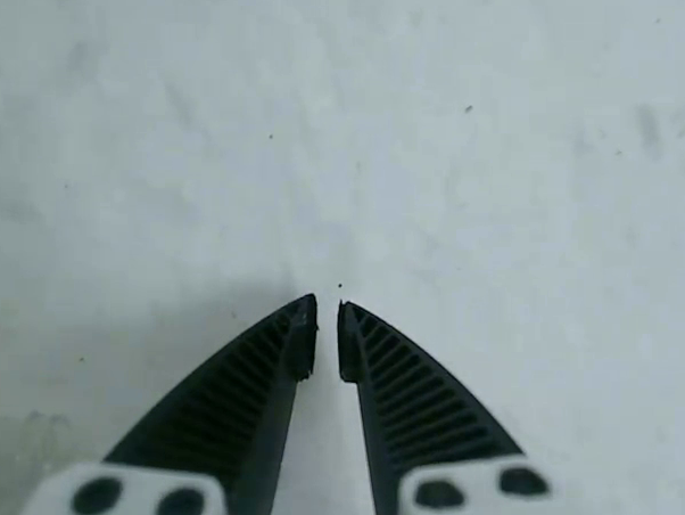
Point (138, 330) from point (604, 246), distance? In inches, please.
roughly 6.8 in
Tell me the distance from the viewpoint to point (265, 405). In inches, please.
roughly 4.0 in
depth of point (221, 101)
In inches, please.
roughly 7.3 in
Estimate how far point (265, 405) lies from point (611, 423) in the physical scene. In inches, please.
roughly 5.6 in
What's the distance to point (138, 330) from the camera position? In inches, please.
roughly 6.6 in
